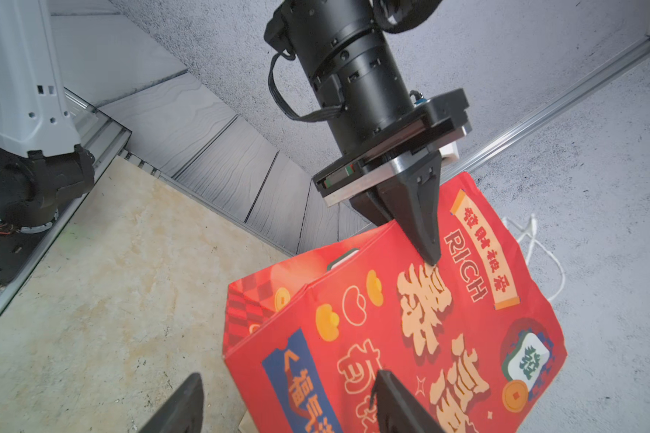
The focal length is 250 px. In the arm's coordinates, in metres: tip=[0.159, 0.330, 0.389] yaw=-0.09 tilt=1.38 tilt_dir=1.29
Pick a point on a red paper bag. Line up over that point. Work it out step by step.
Red paper bag: pixel (421, 345)
Going straight down, the gripper lands at: (266, 388)
Error right in the image ≈ 0.095 m
Error up in the image ≈ 0.038 m
Image right, in the arm's axes = (cos(yaw), sin(yaw)) = (cos(-0.09), sin(-0.09)) = (0.996, -0.090)
Image up, in the arm's axes = (-sin(yaw), cos(yaw)) = (0.090, 0.996)
Move = error right × image right + error up × image up = 0.095 × (0.996, -0.090) + 0.038 × (0.090, 0.996) = (0.098, 0.029) m
New position = tip + move = (0.159, 0.330) + (0.098, 0.029) = (0.257, 0.359) m
Distance to move = √(0.098² + 0.029²) = 0.102 m
Lined up already (within 0.02 m)? 0.102 ≥ 0.02, so no
